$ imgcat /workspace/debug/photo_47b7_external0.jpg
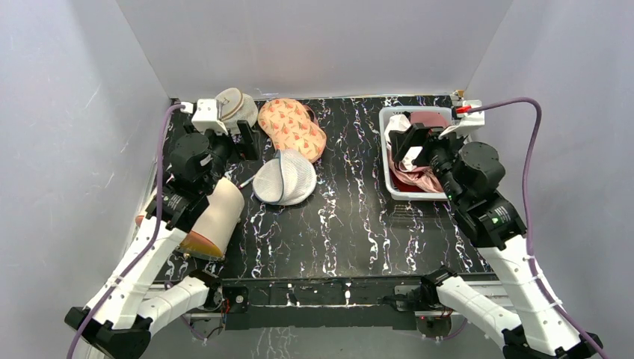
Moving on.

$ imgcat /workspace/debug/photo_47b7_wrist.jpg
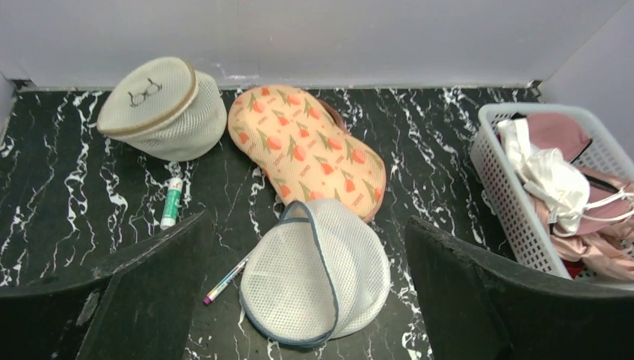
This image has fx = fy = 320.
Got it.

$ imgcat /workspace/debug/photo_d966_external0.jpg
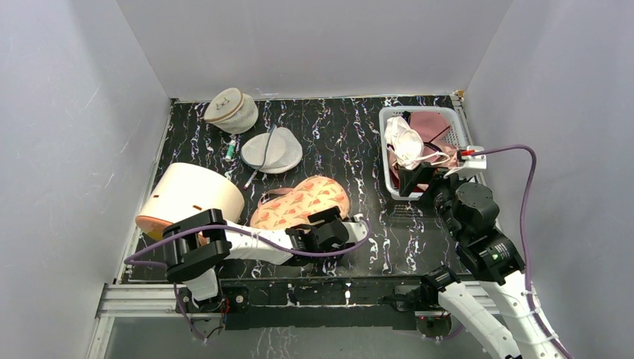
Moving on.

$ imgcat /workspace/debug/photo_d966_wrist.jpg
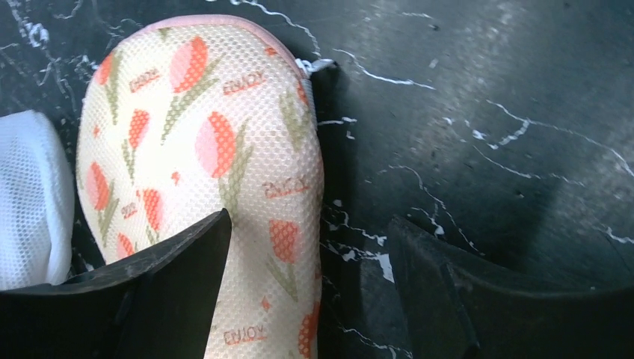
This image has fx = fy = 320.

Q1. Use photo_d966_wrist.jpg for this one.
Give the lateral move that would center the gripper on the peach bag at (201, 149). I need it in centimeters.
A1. Measured sideways from the fingers, the position of the peach bag at (201, 149) is 4.9 cm left.

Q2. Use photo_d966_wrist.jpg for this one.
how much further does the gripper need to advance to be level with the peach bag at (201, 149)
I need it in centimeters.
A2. Looking down the gripper's axis, the fingertips are behind the peach bag at (201, 149) by 2.6 cm.

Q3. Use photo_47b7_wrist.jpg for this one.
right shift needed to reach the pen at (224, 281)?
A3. no

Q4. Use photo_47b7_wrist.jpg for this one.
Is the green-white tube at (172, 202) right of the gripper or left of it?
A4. The green-white tube at (172, 202) lies to the gripper's left.

